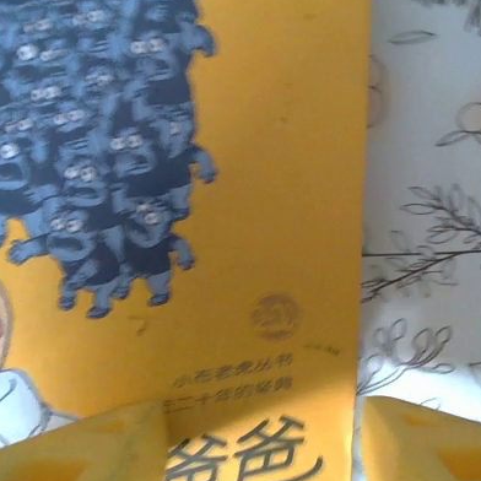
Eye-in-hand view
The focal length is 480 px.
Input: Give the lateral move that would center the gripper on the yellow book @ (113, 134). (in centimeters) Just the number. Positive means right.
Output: -2.8
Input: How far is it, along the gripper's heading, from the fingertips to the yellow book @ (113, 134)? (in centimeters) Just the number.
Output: 1.9
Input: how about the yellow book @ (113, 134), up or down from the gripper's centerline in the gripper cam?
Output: up
